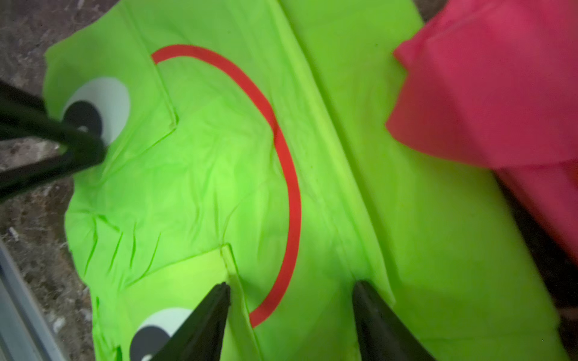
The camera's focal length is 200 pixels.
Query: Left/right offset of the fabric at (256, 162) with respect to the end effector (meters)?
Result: From here, 0.017 meters to the left.
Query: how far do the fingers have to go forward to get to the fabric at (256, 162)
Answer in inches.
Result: Estimated 1.4 inches.
